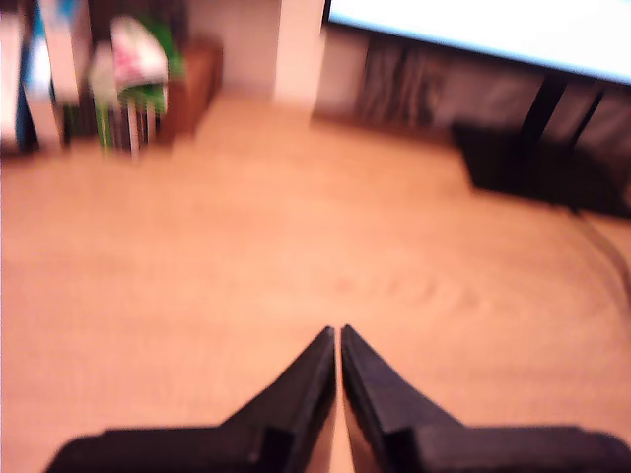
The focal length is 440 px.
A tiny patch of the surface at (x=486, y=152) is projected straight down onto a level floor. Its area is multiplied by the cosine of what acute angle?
1 degree.
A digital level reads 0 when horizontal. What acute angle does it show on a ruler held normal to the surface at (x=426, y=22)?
5 degrees.
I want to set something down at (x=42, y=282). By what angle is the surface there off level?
0 degrees.
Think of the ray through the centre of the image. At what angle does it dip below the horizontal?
37 degrees.
